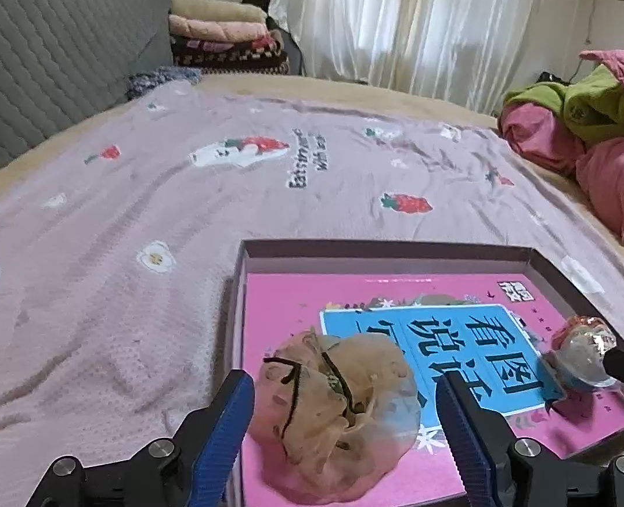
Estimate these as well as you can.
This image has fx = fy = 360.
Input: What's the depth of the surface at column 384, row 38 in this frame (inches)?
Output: 91.9
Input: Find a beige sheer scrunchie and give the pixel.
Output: column 337, row 413
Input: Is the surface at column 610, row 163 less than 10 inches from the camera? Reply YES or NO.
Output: NO
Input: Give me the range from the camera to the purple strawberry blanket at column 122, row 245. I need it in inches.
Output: 11.8
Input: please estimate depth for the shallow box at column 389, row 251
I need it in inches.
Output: 12.6
